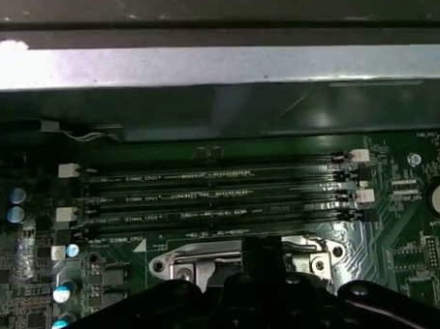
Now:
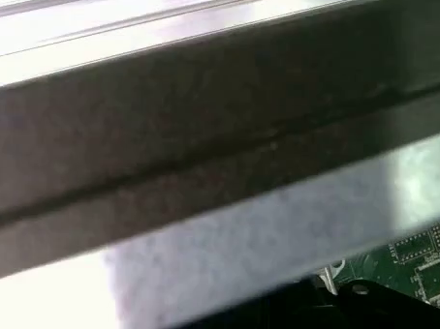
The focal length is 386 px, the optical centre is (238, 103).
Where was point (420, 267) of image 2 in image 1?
[410, 279]
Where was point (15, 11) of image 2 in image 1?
out of view
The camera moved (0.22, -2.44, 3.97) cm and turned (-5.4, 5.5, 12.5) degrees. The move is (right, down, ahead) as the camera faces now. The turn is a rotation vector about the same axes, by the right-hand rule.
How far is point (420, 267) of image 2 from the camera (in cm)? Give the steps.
Match in image 1: (410, 279)
Lens distortion: small
Without the rotation = (410, 279) rotated by (5.4, -5.5, -12.5) degrees = (390, 197)
Parallax in y = 197 - 267 = -70 px
Pixels from centre = 197 - 103 = 94 px
Depth = (focal length · move down - pixels from centre · move ahead) / parallax = (386 · (-2.44) - 94 · 3.97) / (-70) = (-941.84 - 373.18) / (-70) = -1315.02 / (-70) = 18.8 cm
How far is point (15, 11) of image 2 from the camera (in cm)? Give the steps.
Match in image 1: out of view, so can't triangulate
Depth ≈ 19.2 cm
